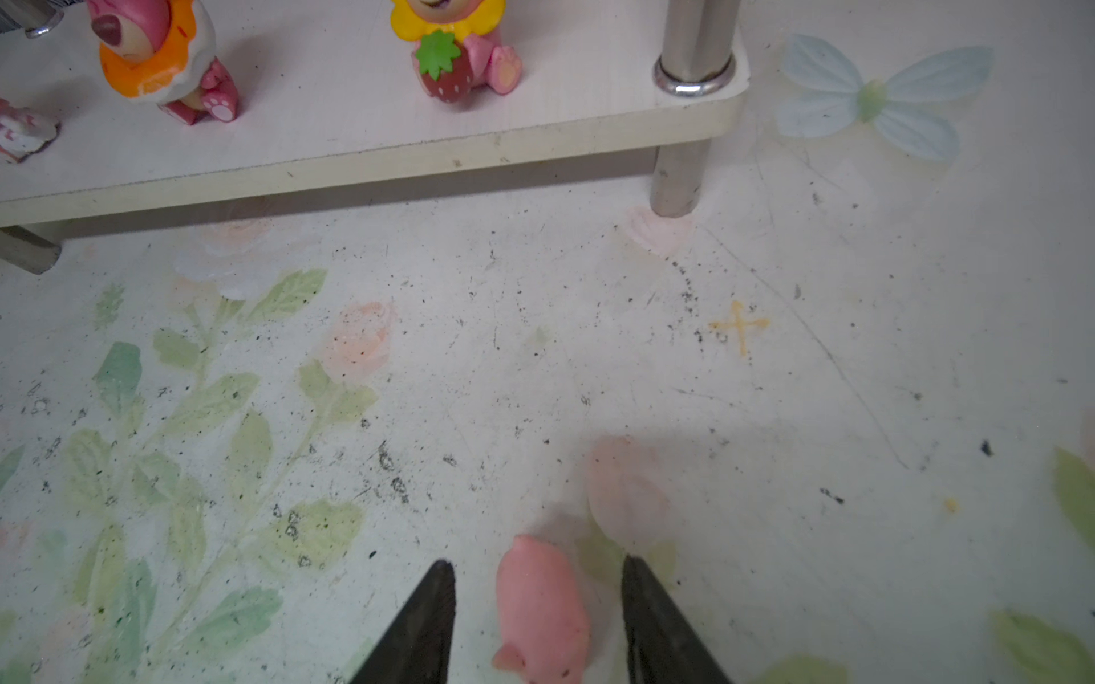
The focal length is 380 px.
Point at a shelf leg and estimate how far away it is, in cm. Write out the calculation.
Location: (682, 160)
Edge pixels: (654, 171), (702, 181)
Size in pixels = √((702 − 654)² + (181 − 171)²) = 49 px
Real size ≈ 2.4 cm
Depth = focal length × real size / size in pixels = 380 × 2.4 / 49 = 18.6 cm
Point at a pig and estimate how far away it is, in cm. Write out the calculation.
Location: (542, 611)
Edge pixels: (498, 607), (586, 612)
Size in pixels = √((586 − 498)² + (612 − 607)²) = 88 px
Real size ≈ 3.1 cm
Depth = focal length × real size / size in pixels = 380 × 3.1 / 88 = 13.4 cm
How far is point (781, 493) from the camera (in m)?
0.153
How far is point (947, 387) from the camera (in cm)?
15.7
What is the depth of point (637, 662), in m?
0.081
